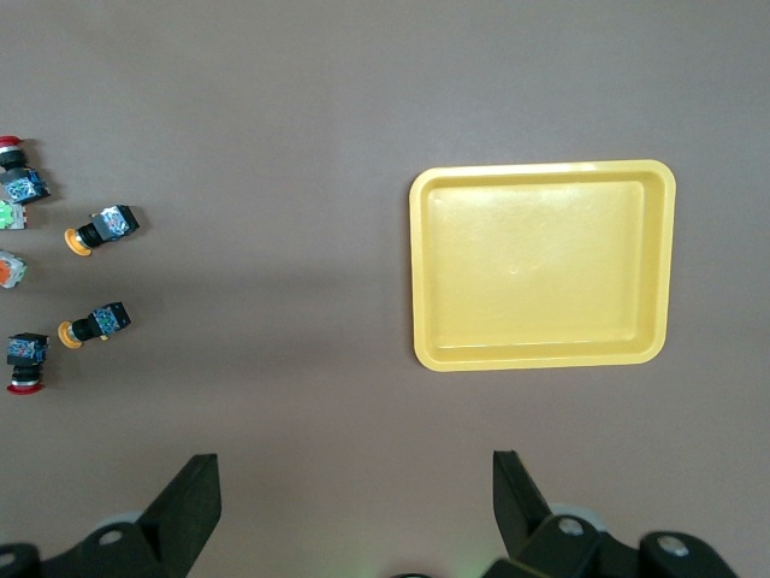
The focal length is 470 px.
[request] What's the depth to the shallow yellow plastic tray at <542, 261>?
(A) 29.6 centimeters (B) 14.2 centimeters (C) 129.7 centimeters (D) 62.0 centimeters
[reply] D
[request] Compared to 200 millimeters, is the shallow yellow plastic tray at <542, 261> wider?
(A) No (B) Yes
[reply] B
